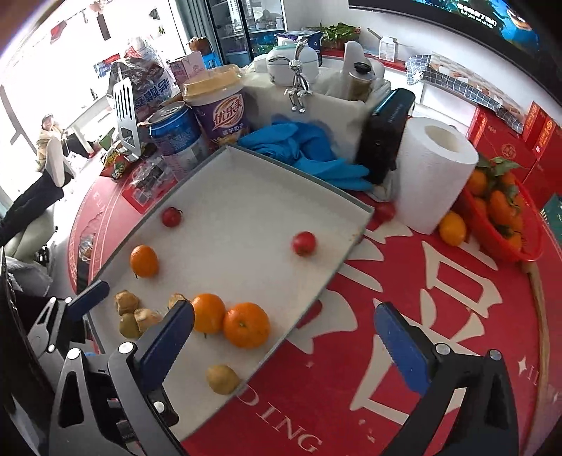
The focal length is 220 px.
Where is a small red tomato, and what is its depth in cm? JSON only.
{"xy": [303, 244], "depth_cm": 19.3}
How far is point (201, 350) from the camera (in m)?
0.167
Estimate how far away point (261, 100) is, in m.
0.233
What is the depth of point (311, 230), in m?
0.216
